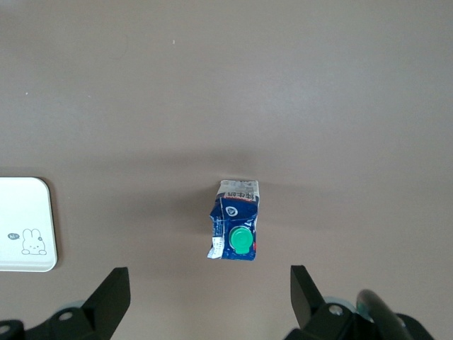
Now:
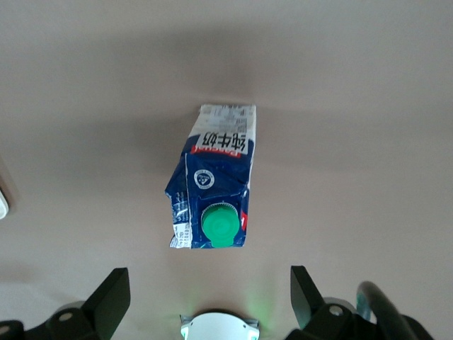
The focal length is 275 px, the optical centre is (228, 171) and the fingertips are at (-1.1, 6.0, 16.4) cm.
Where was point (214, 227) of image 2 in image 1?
[238, 239]
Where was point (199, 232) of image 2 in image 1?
[228, 243]
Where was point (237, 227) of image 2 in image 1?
[251, 241]
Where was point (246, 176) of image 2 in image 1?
[256, 211]
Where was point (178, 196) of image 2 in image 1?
[217, 218]
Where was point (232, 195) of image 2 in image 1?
[248, 220]
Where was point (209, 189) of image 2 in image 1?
[234, 216]
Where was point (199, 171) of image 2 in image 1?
[228, 207]
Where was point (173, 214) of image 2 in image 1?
[213, 230]
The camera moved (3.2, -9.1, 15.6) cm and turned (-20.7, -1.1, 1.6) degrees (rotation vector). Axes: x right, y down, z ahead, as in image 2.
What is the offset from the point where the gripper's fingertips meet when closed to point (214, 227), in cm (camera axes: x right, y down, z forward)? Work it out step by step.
Match in image 1: (238, 239)
Lens distortion: small
Corrected for the turn = (238, 239) rotated by (20.7, 1.1, -1.6) degrees = (244, 138)
Disparity in y = 138 - 227 = -89 px
Pixels from centre = 138 - 171 = -33 px
Depth = (focal length × move down - pixels from centre × move ahead) / disparity = (275 × (-9.1) - (-33) × 15.6) / (-89) = (-2502.5 - (-514.8)) / (-89) = -1987.7 / (-89) = 22.3 cm
Right of the camera = (x - centre x) × depth / focal length = (214 - 228) × 22.3 / 275 = -1.1 cm
Down from the camera = (y - centre y) × depth / focal length = (227 - 171) × 22.3 / 275 = 4.5 cm
Offset = (right, down, depth) - fingertips = (-1.1, 4.5, 22.3) - (-1.1, 6.0, 16.4) = (0.0, -1.5, 5.9) cm
Between the fingers? no
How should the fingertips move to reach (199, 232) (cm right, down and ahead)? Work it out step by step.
Match in image 1: (228, 243)
Lens distortion: small
Corrected for the turn = (228, 243) rotated by (20.7, 1.1, -1.6) degrees = (234, 142)
Disparity in y = 142 - 232 = -90 px
Pixels from centre = 142 - 171 = -29 px
Depth = (focal length × move down - pixels from centre × move ahead) / disparity = (275 × (-9.1) - (-29) × 15.6) / (-90) = (-2502.5 - (-452.4)) / (-90) = -2050.1 / (-90) = 22.8 cm
Right of the camera = (x - centre x) × depth / focal length = (199 - 228) × 22.8 / 275 = -2.4 cm
Down from the camera = (y - centre y) × depth / focal length = (232 - 171) × 22.8 / 275 = 5.1 cm
Offset = (right, down, depth) - fingertips = (-2.4, 5.1, 22.8) - (-1.1, 6.0, 16.4) = (-1.3, -0.9, 6.4) cm
Between the fingers? no
